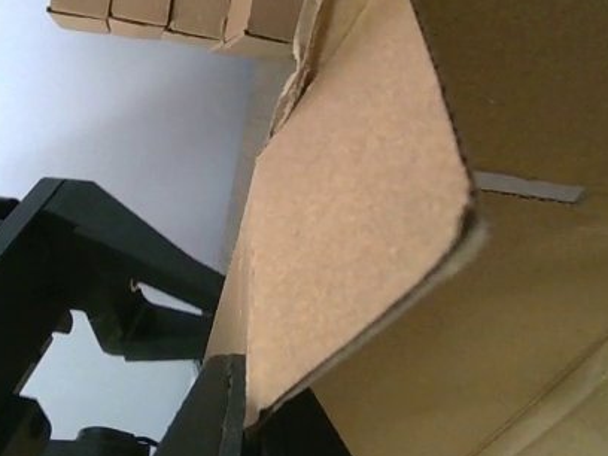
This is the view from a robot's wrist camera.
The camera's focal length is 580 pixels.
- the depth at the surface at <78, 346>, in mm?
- 709 millimetres
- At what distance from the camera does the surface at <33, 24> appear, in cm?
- 60.2 centimetres
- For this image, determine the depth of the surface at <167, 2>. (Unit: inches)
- 19.5 inches
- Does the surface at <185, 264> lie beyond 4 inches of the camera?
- yes
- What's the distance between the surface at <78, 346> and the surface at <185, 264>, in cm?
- 61.2 centimetres
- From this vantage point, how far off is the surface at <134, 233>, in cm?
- 16.7 centimetres
